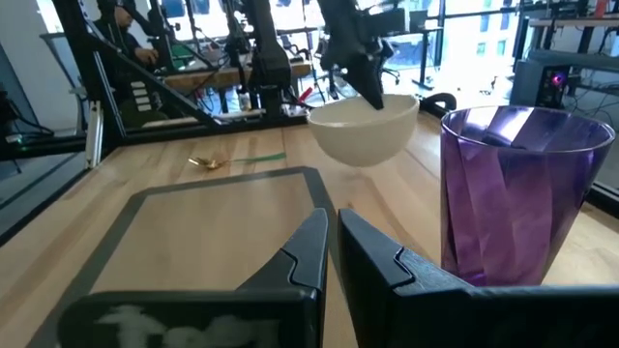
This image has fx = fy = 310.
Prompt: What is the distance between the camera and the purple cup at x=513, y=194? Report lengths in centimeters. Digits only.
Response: 17.2

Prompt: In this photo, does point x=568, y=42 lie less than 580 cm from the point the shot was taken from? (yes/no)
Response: yes

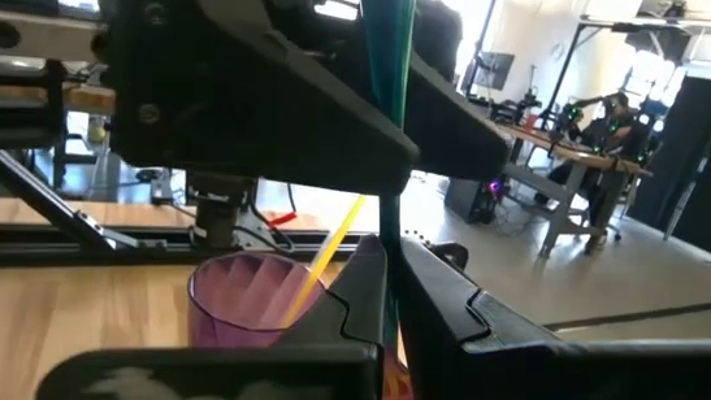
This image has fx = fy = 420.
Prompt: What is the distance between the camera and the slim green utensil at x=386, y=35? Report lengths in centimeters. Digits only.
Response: 8.2

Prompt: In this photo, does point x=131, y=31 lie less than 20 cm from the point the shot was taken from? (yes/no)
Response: yes

